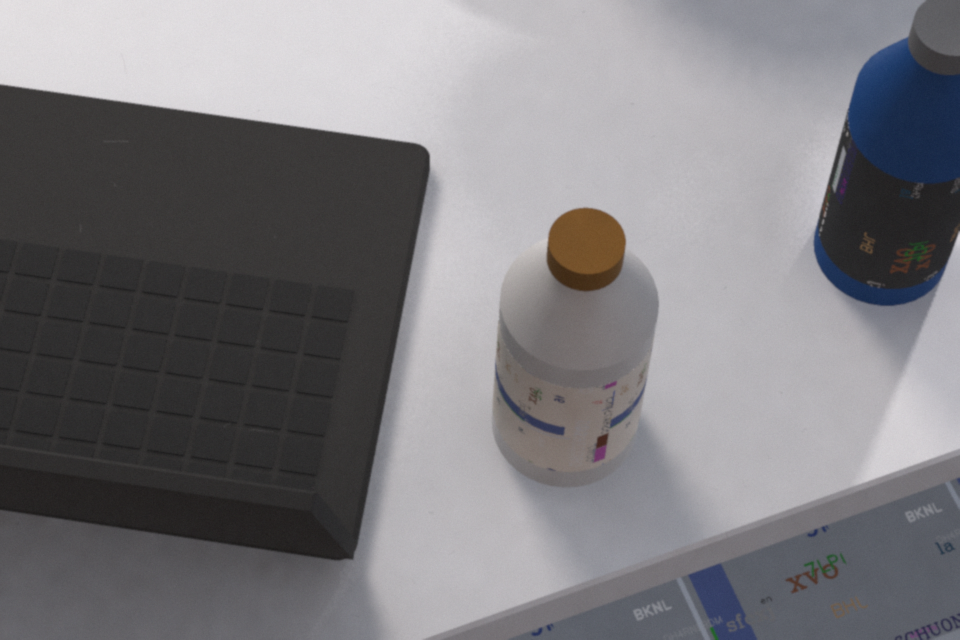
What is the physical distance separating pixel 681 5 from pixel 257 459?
0.318 meters

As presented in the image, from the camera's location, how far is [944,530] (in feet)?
5.827

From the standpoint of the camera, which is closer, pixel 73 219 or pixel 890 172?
pixel 890 172

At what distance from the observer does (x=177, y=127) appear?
3.768 feet

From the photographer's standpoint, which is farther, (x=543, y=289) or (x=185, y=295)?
(x=185, y=295)

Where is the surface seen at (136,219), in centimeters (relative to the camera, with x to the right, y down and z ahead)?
(-15.4, -4.5, 112.3)

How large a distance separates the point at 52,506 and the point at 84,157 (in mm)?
198

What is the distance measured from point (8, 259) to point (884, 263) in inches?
15.18

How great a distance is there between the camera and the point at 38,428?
1.068 m

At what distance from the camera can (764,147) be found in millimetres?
1167

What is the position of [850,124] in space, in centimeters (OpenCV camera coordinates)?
(15.5, -8.2, 104.9)

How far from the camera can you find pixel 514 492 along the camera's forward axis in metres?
1.074

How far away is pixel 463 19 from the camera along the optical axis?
1.199 m

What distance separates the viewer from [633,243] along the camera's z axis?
113.8 cm

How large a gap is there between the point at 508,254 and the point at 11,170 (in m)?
0.228

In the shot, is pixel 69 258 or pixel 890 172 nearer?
pixel 890 172

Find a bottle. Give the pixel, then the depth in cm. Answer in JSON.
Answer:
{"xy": [573, 352], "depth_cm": 98.2}

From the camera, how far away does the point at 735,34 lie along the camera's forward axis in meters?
1.199
